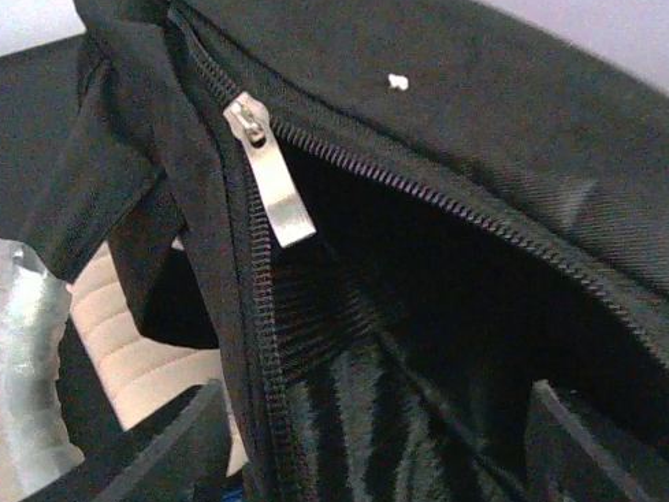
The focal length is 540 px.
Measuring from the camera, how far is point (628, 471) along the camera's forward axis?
0.061 meters

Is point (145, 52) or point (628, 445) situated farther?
point (145, 52)

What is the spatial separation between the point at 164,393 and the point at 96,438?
0.064m

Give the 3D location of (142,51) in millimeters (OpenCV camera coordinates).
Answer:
(-42, -44, 121)

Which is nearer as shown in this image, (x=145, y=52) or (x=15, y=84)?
(x=145, y=52)

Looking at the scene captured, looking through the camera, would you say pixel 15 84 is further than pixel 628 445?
Yes

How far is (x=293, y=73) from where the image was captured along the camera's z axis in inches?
4.06

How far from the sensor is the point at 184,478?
0.081 meters

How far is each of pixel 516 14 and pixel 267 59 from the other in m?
0.686

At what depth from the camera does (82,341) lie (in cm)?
38.1

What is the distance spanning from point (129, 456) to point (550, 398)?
6.2 centimetres

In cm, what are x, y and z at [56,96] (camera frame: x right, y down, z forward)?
(-26.3, -14.7, 52.1)

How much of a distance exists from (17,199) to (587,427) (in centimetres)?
48.6

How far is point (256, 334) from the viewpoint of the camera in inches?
4.15

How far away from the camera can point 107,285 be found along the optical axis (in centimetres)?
38.2

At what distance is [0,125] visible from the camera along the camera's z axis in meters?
0.491

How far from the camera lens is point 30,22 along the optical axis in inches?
21.53

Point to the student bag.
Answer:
(510, 130)
